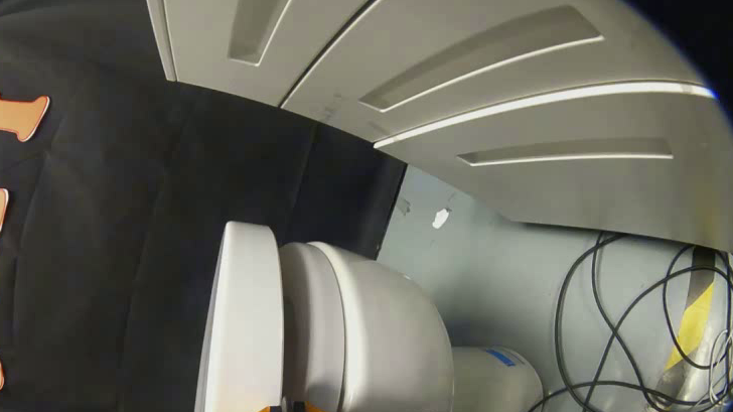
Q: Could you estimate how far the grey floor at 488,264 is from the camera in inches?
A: 25.1 inches.
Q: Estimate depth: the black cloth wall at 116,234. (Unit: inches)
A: 28.1 inches.
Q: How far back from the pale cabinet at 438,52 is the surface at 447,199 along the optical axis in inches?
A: 26.0 inches.
